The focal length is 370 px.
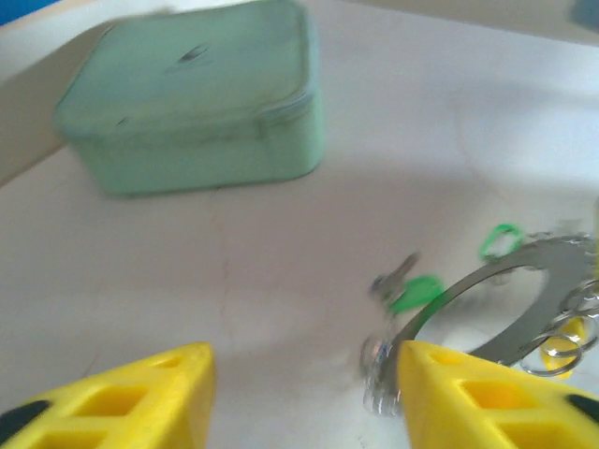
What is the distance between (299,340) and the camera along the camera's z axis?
0.898ft

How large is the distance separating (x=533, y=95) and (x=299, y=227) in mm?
318

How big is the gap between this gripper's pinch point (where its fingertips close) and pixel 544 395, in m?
0.051

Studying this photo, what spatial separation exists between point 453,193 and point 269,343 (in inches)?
8.51

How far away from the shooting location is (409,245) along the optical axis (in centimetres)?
31.4

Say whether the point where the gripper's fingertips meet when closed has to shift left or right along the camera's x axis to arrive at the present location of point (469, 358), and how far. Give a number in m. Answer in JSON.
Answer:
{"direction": "right", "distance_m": 0.035}

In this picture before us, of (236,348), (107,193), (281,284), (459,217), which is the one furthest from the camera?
(107,193)

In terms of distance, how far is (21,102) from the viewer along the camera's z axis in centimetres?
44.2

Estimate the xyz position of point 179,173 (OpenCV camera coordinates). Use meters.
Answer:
(-0.119, -0.050, 0.363)

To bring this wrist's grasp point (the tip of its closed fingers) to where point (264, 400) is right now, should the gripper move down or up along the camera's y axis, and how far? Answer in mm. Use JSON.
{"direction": "down", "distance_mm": 86}

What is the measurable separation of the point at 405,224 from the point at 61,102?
0.347 meters

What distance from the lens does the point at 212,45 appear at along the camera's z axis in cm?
39.6

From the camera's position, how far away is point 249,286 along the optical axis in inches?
12.11

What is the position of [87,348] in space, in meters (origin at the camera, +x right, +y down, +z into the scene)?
(-0.169, 0.099, 0.289)

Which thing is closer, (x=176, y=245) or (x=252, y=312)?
(x=252, y=312)

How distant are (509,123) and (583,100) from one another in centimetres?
9.3

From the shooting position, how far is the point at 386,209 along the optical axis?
1.120ft

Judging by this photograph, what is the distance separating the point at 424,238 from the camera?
0.317m

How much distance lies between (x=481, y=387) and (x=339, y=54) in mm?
532

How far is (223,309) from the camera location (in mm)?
298

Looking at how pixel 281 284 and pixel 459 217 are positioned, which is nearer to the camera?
pixel 281 284

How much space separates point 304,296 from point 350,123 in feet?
0.732

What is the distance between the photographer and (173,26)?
0.435m

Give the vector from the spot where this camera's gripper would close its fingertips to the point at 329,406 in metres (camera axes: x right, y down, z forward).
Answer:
(0.018, 0.087, 0.150)

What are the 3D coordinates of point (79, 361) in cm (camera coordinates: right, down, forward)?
(-17.2, 10.7, 28.4)

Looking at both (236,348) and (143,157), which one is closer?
(236,348)

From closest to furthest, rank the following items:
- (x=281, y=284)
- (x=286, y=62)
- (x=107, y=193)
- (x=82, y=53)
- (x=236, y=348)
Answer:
(x=236, y=348) < (x=281, y=284) < (x=286, y=62) < (x=107, y=193) < (x=82, y=53)
